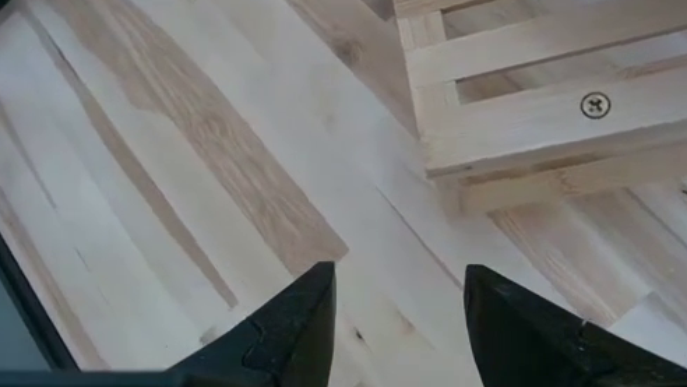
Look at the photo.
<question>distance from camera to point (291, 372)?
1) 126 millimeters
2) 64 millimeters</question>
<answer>2</answer>
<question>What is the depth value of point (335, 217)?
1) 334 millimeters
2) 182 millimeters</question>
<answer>1</answer>
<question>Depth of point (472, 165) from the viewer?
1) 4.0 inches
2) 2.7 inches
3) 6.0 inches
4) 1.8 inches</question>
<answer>3</answer>
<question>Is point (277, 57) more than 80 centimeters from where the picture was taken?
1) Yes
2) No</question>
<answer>2</answer>
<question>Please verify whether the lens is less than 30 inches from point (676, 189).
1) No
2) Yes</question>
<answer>2</answer>
